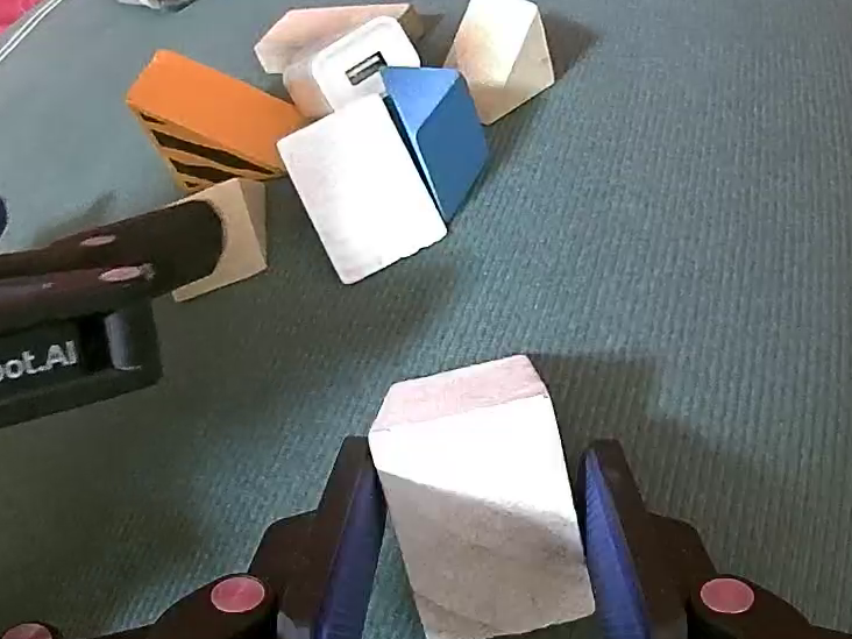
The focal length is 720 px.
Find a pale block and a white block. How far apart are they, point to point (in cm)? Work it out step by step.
Pale block: pixel (504, 58), depth ≈ 20.2 cm
White block: pixel (361, 190), depth ≈ 17.9 cm
Offset in the image plane ≈ 5.6 cm
Depth offset = 20.2 - 17.9 = 2.3 cm
Total distance = sqrt(offset in the image plane^2 + depth offset^2) = sqrt(5.6^2 + 2.3^2) = 6.1 cm
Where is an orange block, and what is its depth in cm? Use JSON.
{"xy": [206, 121], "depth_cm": 20.9}
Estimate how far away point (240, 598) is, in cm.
7.5
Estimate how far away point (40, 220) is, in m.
0.245
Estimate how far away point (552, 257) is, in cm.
17.0
